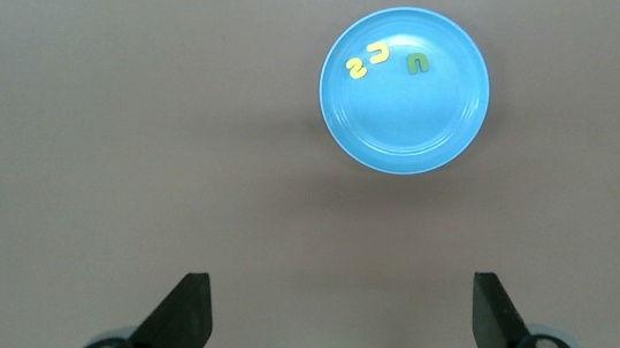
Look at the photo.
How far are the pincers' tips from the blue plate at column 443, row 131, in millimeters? 392 mm.
